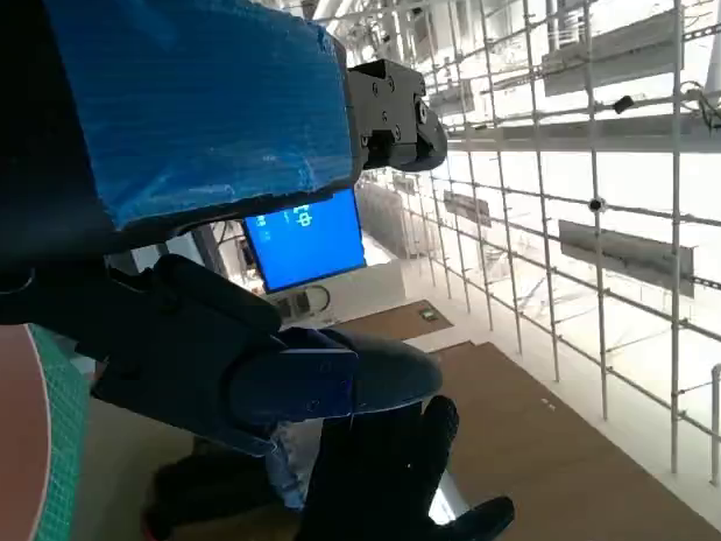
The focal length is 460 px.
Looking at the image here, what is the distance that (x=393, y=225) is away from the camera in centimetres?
571.0

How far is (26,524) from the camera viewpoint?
0.794ft

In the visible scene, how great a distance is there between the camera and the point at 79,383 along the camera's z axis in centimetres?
53.9

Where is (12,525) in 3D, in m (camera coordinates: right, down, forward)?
(-0.183, 0.134, 0.239)

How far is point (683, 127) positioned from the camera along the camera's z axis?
2337mm

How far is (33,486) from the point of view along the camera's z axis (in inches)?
10.14

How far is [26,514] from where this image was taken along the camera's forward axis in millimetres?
245

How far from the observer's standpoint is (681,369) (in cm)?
275.3

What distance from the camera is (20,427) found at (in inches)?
10.81

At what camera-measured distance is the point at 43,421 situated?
11.05 inches
